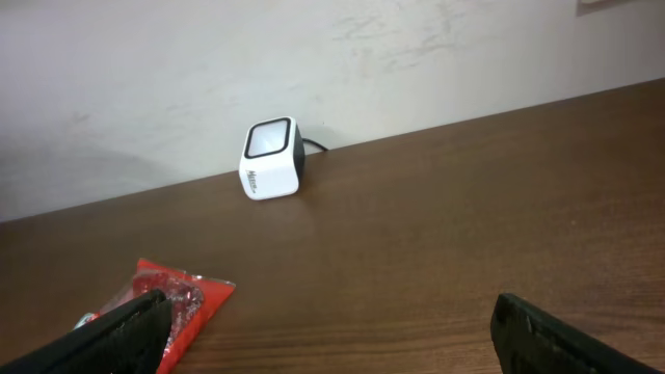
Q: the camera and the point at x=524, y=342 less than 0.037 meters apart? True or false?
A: false
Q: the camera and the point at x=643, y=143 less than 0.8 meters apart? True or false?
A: true
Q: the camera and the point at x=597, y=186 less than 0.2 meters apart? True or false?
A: false
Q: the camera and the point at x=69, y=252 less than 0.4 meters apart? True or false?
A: false
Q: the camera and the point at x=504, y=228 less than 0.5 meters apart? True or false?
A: true
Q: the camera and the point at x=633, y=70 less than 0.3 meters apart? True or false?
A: false
